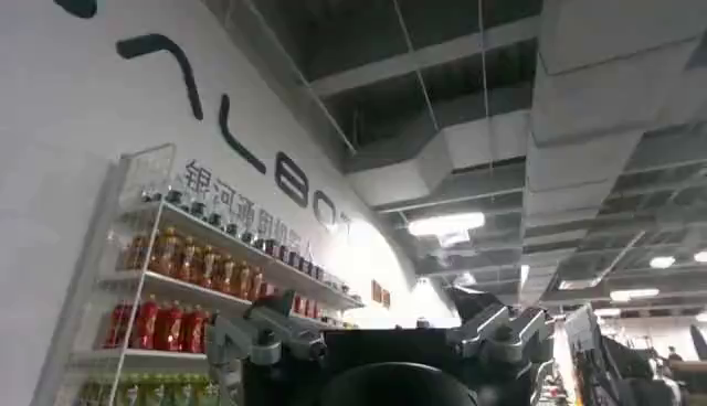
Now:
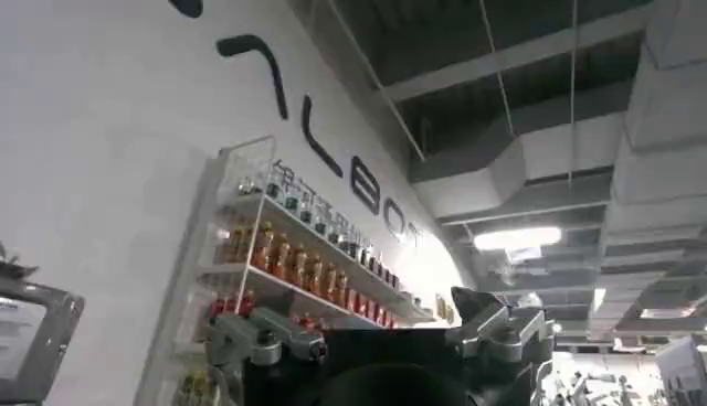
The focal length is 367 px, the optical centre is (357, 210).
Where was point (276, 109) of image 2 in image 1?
[189, 110]
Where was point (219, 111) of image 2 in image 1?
[121, 116]
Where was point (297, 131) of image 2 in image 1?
[214, 131]
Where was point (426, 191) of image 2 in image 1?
[360, 181]
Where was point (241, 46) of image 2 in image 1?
[146, 47]
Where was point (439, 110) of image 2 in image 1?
[369, 103]
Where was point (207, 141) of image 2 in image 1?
[105, 148]
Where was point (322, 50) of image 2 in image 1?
[242, 45]
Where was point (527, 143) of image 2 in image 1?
[450, 136]
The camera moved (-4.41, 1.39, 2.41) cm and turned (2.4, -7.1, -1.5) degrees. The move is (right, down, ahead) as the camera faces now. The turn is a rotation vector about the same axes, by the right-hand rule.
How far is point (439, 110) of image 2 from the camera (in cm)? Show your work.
Same point in image 1: (369, 103)
Lens distortion: small
Without the rotation = (369, 103) rotated by (-2.4, 7.1, 1.5) degrees = (417, 119)
Parallax in x = 417 - 439 = -22 px
Pixels from centre = 417 - 357 = 60 px
Depth = (focal length * move right - pixels from centre * move ahead) / parallax = (367 * (-4.41) - 60 * 2.41) / (-22) = (-1618.47 - 144.6) / (-22) = -1763.07 / (-22) = 80.1 cm
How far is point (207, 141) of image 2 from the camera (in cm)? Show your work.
Same point in image 1: (105, 148)
Lens distortion: small
Without the rotation = (105, 148) rotated by (-2.4, 7.1, 1.5) degrees = (170, 162)
Parallax in x = 170 - 207 = -37 px
Pixels from centre = 170 - 357 = -187 px
Depth = (focal length * move right - pixels from centre * move ahead) / parallax = (367 * (-4.41) - (-187) * 2.41) / (-37) = (-1618.47 - (-450.67)) / (-37) = -1167.8 / (-37) = 31.6 cm
